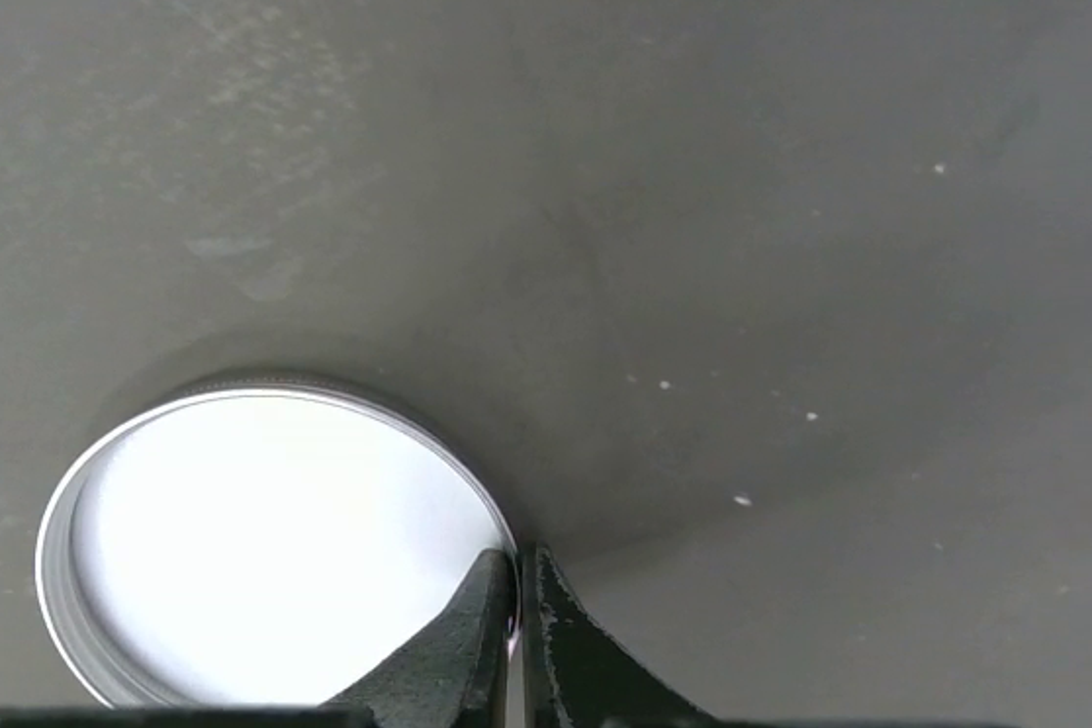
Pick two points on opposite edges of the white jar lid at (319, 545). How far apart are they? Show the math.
Real span ~ 8.5 cm
Edge pixels: (38, 545), (513, 545)
Apparent span = 513 - 38 = 475 px
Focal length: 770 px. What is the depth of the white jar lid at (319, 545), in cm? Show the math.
Distance = focal length * real span / apparent span = 770 * 8.5 / 475 = 13.8 cm
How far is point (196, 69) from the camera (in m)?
0.11
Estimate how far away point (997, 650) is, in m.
0.17
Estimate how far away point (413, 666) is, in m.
0.09
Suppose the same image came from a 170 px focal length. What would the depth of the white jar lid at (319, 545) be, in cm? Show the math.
Distance = focal length * real span / apparent span = 170 * 8.5 / 475 = 3.0 cm
